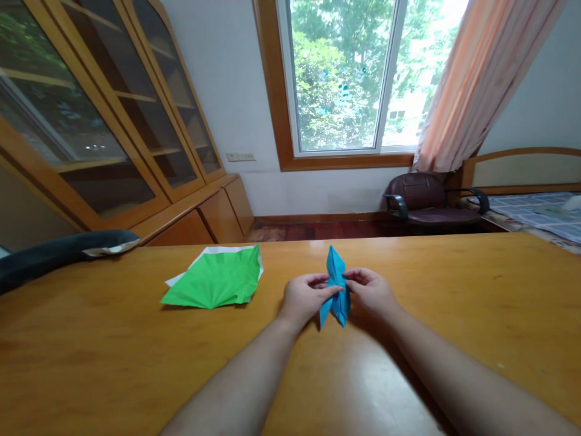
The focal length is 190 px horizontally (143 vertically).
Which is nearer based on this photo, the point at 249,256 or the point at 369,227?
the point at 249,256

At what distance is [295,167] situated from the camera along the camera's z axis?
1.71 metres

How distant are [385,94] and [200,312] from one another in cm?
191.9

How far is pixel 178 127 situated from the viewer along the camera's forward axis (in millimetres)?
1152

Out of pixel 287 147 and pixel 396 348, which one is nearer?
pixel 396 348

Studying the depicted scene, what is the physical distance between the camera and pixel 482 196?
121.0cm

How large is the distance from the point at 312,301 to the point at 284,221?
171.8 cm

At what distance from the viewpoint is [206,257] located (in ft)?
1.93

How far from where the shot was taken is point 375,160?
1585 millimetres

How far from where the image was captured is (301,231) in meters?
1.89

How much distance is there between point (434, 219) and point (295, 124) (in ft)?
4.53

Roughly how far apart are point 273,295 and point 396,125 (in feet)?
31.57

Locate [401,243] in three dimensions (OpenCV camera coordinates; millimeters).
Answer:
(358, 107, 577)

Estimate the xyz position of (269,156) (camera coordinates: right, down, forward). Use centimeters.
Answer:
(-17.1, -70.8, 166.5)

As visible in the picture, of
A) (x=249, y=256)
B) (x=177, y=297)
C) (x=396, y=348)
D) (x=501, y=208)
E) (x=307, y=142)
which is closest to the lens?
(x=396, y=348)

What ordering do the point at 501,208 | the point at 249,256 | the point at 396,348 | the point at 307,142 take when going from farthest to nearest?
the point at 307,142, the point at 501,208, the point at 249,256, the point at 396,348

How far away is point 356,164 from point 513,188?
4.749ft

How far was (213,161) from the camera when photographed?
1.70 meters

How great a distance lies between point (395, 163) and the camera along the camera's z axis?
1617 millimetres

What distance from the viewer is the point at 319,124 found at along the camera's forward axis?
182.07 inches

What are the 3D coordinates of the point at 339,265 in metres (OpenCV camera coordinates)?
(0.102, 0.131, 0.381)

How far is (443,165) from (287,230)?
156.0 centimetres
